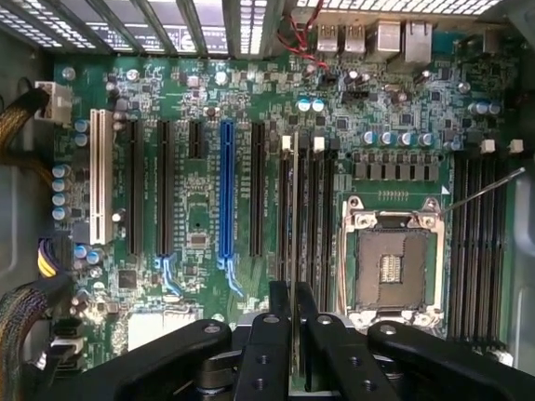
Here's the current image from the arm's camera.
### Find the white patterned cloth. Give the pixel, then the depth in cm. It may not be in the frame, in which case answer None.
None

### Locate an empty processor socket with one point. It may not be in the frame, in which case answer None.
<394, 262>

